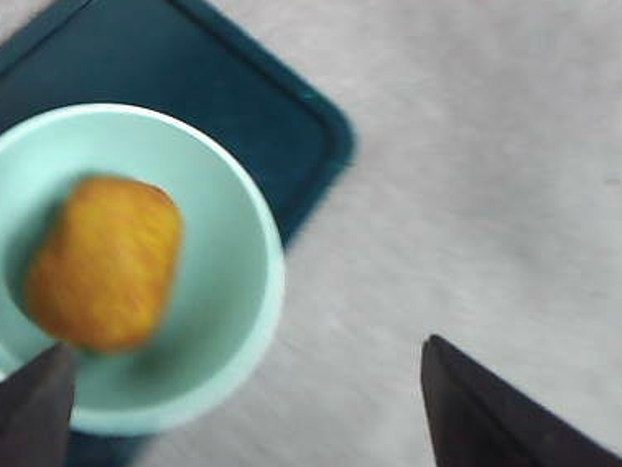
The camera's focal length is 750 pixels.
the bowl at (x=221, y=198) horizontal side vs hand: Left.
the plate at (x=180, y=35) horizontal side vs hand: Left.
forward gap from the fingertips along the gripper's pointing direction to the bowl at (x=221, y=198): 0.182 m.
vertical fingertip jog to the plate at (x=180, y=35) in wrist frame: Up 0.006 m.
the plate at (x=180, y=35) distance along gripper axis: 0.286 m.
